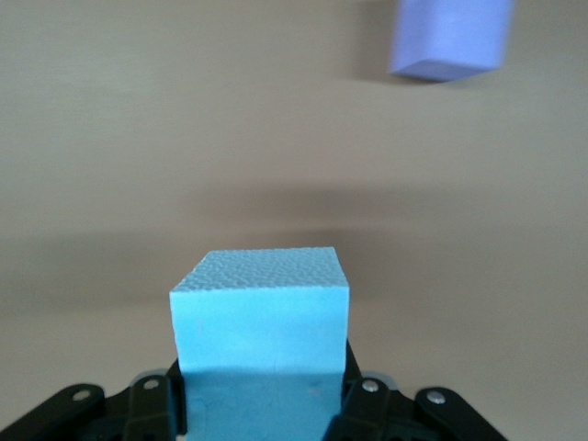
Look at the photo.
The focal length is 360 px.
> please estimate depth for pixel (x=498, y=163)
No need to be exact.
35 cm
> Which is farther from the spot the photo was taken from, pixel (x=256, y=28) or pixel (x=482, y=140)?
pixel (x=482, y=140)
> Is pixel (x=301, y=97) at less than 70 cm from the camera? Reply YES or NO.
YES
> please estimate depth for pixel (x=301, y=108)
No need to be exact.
31 cm
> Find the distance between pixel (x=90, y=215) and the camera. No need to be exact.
30 cm
